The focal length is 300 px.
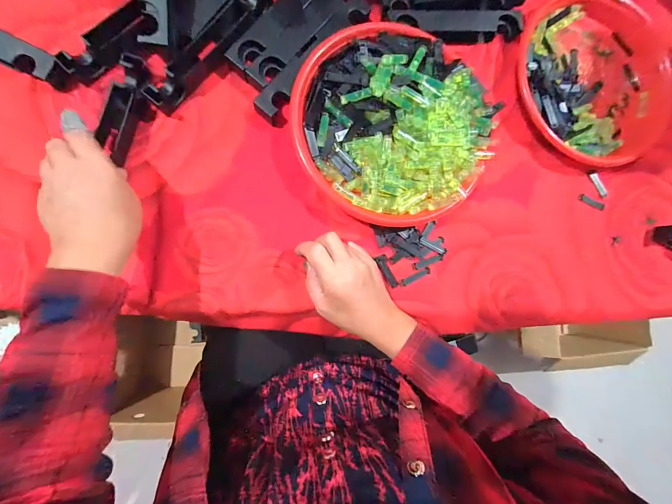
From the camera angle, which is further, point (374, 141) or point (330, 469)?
point (374, 141)

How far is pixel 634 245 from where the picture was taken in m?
0.457

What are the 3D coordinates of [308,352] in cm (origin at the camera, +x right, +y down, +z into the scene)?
(-4.6, 16.6, 49.1)

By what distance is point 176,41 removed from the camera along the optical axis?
337 mm

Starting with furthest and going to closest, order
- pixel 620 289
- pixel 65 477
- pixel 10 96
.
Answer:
pixel 620 289, pixel 10 96, pixel 65 477

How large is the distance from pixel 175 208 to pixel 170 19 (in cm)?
20.7

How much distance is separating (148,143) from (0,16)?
212 millimetres

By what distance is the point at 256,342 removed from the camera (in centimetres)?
49.5

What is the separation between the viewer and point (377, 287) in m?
0.349

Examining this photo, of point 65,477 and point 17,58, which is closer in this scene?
point 65,477

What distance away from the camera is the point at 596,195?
0.442m

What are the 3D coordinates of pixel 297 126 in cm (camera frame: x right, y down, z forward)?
(-4.6, -15.0, 35.4)

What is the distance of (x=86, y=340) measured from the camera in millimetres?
246

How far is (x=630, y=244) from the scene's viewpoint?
17.98 inches

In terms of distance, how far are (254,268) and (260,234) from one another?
0.148 ft

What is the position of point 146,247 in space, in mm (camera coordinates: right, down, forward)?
(-227, -5, 356)

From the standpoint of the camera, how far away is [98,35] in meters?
0.340

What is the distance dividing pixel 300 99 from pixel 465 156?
21.2cm

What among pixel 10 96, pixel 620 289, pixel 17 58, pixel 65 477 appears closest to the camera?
pixel 65 477

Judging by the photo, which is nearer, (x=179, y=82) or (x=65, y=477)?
(x=65, y=477)

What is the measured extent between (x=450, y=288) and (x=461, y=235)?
7.5cm

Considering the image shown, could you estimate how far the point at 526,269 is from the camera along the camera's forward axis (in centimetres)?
43.1

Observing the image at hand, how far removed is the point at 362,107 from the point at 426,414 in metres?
0.346
